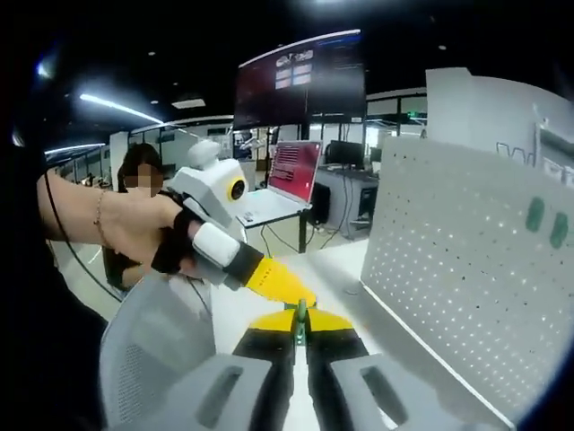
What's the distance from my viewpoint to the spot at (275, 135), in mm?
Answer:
3788 mm
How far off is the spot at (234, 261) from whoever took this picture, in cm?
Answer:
12.9 cm
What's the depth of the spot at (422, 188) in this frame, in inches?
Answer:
10.8 in
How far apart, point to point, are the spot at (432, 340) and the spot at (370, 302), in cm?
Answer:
18.9 cm
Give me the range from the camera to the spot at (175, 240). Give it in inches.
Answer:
5.6 in
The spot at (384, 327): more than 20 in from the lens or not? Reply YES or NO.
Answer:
NO
